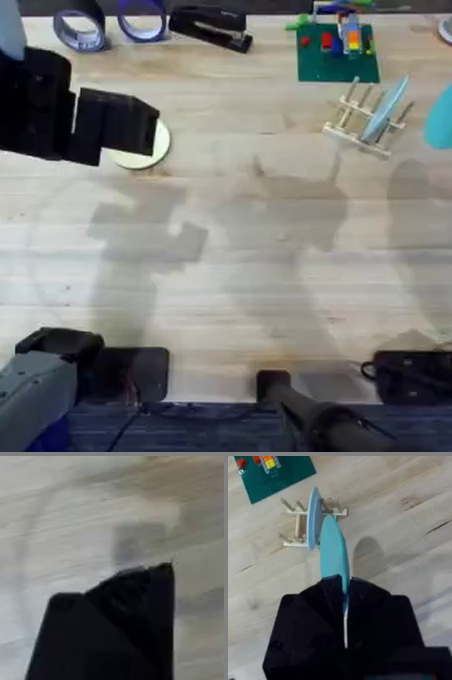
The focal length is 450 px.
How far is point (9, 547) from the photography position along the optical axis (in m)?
0.451

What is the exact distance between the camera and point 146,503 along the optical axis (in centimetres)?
43.3

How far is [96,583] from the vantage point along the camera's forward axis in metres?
0.450

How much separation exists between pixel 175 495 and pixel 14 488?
0.511 ft

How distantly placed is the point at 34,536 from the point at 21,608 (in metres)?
0.073

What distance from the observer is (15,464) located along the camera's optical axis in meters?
0.439

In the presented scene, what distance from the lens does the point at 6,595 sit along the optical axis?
1.503 feet

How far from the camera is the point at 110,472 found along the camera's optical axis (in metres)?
0.432

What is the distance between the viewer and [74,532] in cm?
44.3

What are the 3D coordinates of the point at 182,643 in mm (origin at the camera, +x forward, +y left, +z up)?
(448, -72, -76)

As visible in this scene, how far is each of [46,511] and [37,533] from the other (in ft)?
0.076

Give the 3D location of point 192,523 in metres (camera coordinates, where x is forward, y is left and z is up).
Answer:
(0.431, -0.080, 0.043)

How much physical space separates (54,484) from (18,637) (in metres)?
0.155

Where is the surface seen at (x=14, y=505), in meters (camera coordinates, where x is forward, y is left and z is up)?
(0.445, 0.093, 0.061)

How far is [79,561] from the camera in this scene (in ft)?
1.467

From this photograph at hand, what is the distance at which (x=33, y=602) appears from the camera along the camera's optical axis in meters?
0.457
